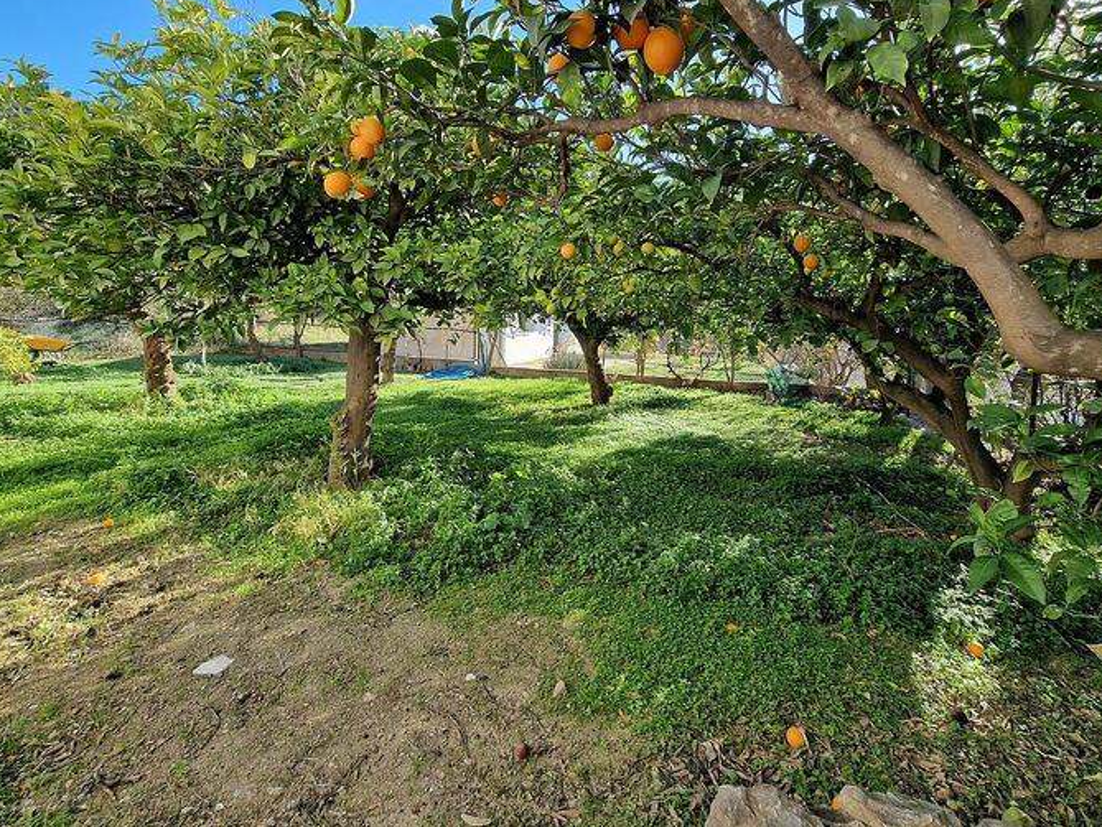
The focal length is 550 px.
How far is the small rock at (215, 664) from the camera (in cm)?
235.0
